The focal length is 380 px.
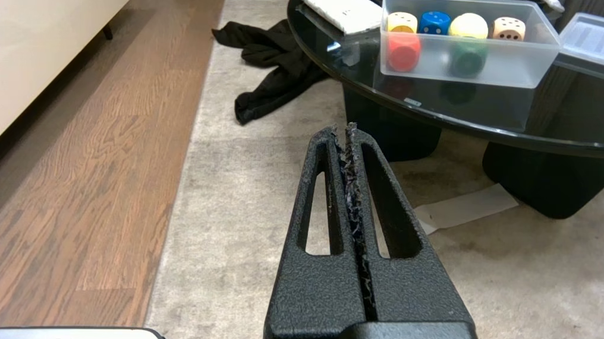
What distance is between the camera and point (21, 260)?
2.838 ft

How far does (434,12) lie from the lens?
65.2 cm

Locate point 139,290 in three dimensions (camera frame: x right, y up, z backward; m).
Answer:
(-0.330, -0.245, -0.810)

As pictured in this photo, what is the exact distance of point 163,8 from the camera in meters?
1.873

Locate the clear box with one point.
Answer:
(494,66)

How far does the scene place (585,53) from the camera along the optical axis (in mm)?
650

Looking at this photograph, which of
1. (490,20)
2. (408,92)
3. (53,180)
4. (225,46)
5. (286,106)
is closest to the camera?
(408,92)

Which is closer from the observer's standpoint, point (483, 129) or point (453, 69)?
point (483, 129)

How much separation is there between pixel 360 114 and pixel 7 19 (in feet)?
3.124

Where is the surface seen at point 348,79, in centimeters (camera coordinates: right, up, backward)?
(7.3, 14.2, -60.6)

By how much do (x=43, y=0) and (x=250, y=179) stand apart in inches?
32.84

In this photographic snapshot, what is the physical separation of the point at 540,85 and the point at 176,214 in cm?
79.4

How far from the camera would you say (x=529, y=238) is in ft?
2.881

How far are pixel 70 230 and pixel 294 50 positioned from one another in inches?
34.41

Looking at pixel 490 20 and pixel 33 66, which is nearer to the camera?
pixel 490 20

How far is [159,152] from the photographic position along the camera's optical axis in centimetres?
111.0

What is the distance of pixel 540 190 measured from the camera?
2.938ft

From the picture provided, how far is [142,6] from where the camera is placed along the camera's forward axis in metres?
1.884
